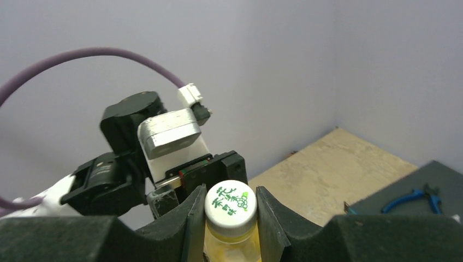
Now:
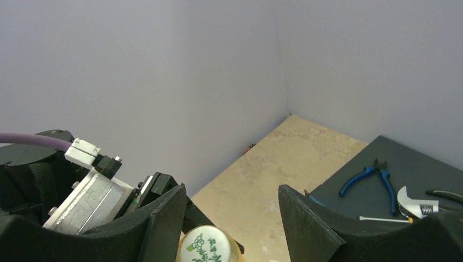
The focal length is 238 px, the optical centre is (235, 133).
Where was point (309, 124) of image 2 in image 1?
[355, 139]
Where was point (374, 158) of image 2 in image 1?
[425, 182]
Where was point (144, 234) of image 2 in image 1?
on the gripper
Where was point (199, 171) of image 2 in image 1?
hidden
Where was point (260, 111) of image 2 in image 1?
[307, 119]
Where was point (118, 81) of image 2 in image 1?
[186, 75]
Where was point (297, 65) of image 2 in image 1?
[351, 79]
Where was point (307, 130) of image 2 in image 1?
[353, 145]
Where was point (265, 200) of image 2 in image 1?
[302, 205]
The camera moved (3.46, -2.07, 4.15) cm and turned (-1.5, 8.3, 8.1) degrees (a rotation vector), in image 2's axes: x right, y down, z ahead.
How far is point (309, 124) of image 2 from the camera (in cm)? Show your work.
Match in image 1: (355, 139)
Lens distortion: small
Without the rotation = (355, 139) rotated by (1.5, -8.3, -8.1) degrees = (314, 119)
Parallax in x = 314 − 309 = 5 px, too small to triangulate
Depth ≈ 85.8 cm
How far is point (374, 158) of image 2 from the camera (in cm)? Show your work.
Match in image 1: (425, 182)
Lens distortion: small
Without the rotation = (425, 182) rotated by (1.5, -8.3, -8.1) degrees = (378, 149)
Parallax in y = 149 − 158 = -9 px, too small to triangulate
Depth ≈ 62.2 cm
